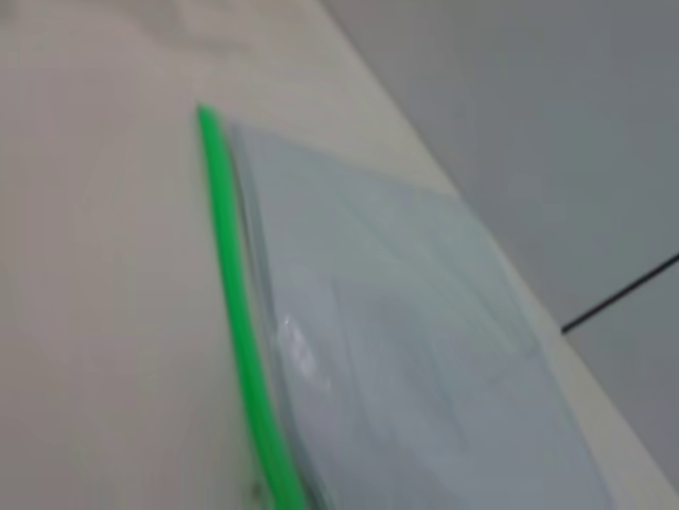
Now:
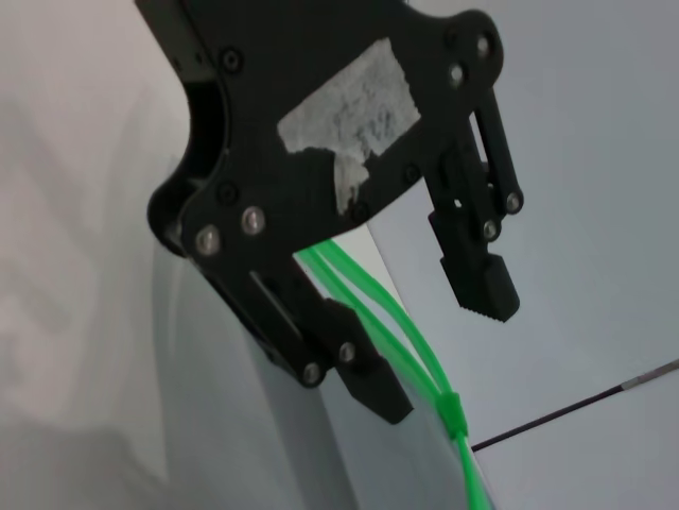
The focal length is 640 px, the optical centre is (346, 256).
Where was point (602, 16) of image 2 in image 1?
out of view
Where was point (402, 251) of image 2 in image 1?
[459, 150]
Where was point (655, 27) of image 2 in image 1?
out of view
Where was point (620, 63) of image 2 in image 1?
out of view
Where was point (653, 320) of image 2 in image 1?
out of view
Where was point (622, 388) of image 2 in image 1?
out of view
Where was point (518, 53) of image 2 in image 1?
out of view
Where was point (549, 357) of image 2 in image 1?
[628, 223]
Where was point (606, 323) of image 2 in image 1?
out of view
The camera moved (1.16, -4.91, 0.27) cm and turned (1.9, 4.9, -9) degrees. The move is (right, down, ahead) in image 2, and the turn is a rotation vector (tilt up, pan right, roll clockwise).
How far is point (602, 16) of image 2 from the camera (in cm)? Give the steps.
Same point in image 1: out of view, so can't triangulate
Depth by eye ≈ 41.7 cm
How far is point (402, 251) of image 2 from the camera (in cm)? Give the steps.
Same point in image 1: (459, 150)
Lens distortion: small
With the camera's turn undone = (459, 150) rotated by (-1.9, -4.9, 9) degrees = (416, 187)
Shift in y = 187 - 251 = -64 px
Pixels from centre = 187 - 256 = -69 px
Depth = (focal length · move down - pixels from centre · move ahead) / shift = (640 · (-4.91) - (-69) · 0.27) / (-64) = (-3142.4 - (-18.63)) / (-64) = -3123.77 / (-64) = 48.8 cm
